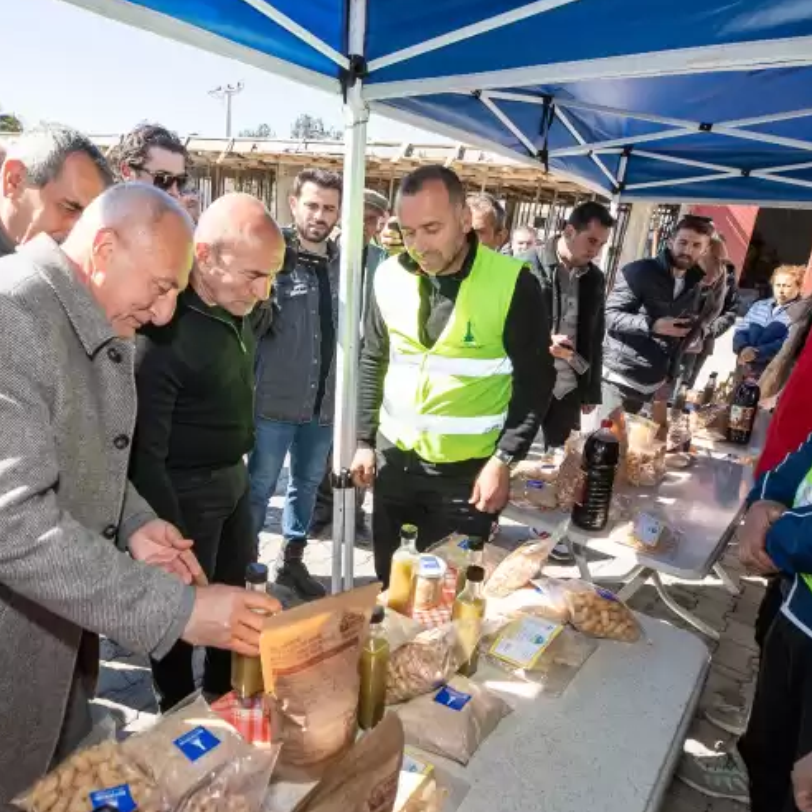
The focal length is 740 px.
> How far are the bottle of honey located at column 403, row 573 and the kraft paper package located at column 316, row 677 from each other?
Just about 0.46 meters.
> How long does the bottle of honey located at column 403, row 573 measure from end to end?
Roughly 0.17 meters.
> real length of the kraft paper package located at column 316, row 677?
around 0.25 meters
